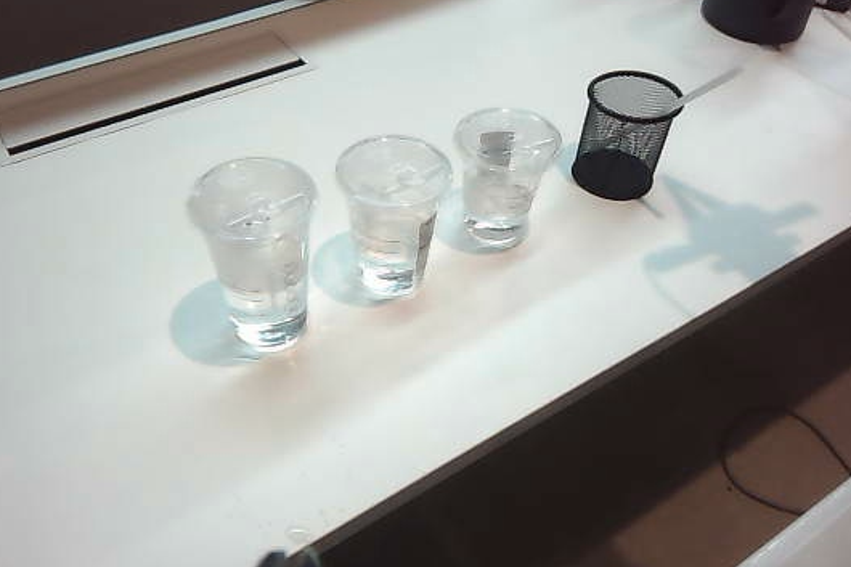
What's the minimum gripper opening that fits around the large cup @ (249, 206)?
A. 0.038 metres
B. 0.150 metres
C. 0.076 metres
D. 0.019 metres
C. 0.076 metres
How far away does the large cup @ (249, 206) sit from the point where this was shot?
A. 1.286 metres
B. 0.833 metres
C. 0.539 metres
C. 0.539 metres
